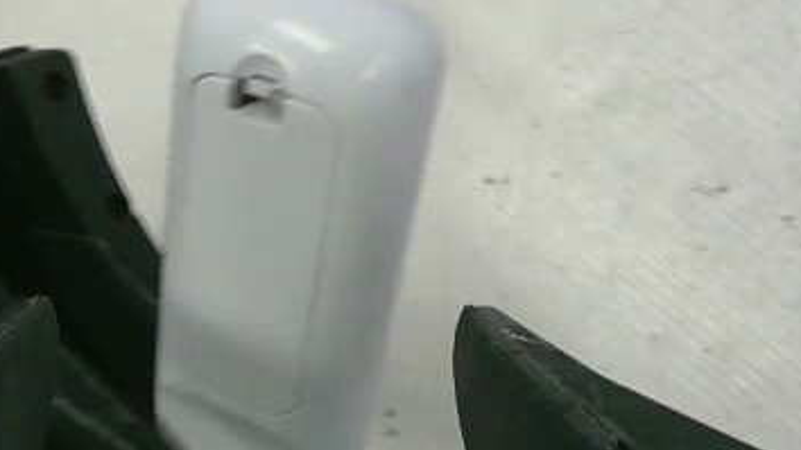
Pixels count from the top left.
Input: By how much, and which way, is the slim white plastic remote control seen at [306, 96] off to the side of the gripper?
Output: 0.009 metres to the right
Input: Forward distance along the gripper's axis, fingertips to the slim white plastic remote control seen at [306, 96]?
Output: 0.019 metres
